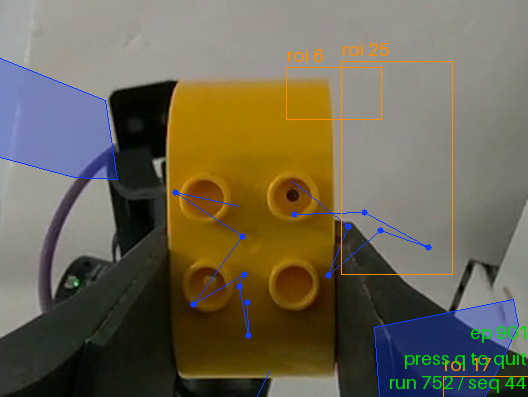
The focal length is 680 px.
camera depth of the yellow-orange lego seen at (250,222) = 12.4 centimeters
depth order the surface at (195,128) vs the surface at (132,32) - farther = The surface at (132,32)
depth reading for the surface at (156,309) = 11.3 centimeters
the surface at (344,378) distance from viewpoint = 12.0 centimeters
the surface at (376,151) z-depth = 74.7 centimeters
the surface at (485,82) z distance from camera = 70.9 centimeters
